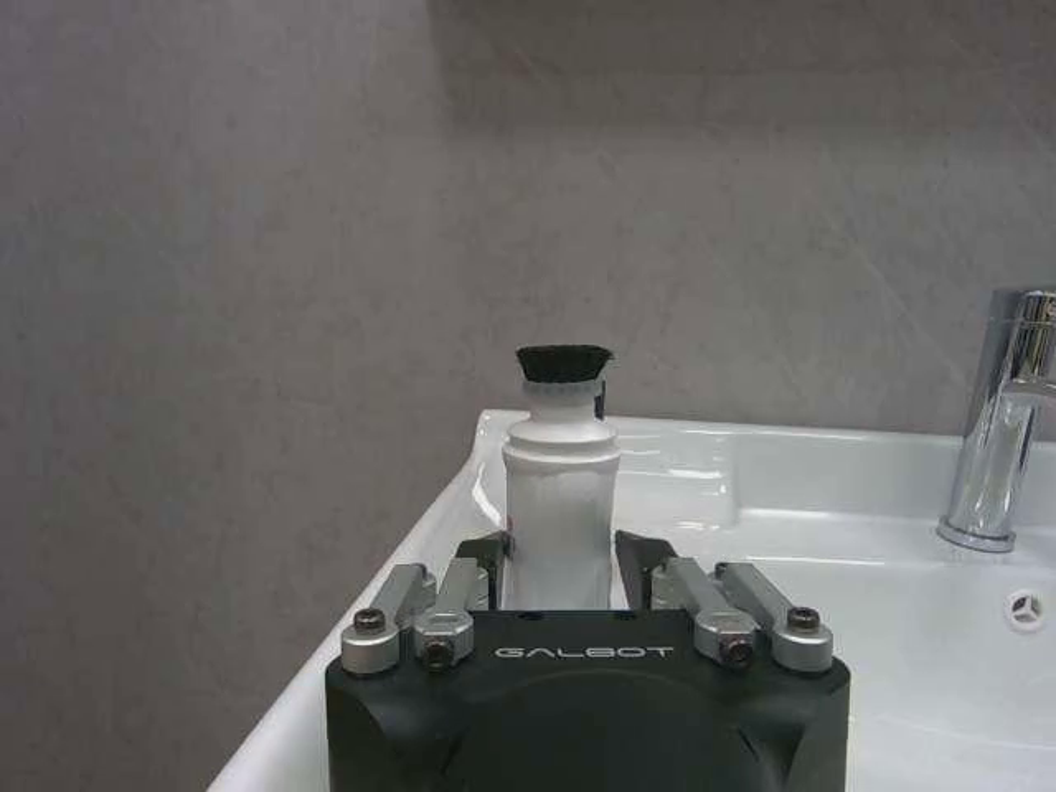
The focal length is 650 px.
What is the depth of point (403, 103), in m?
0.564
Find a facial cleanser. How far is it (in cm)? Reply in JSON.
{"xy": [560, 497], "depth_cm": 20.3}
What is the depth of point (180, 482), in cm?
64.2
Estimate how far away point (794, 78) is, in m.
0.526
